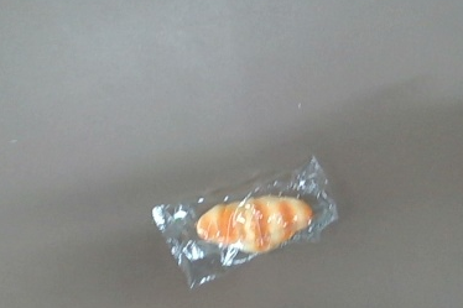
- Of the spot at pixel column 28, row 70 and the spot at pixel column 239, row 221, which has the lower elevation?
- the spot at pixel column 28, row 70
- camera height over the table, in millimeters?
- 568 millimetres
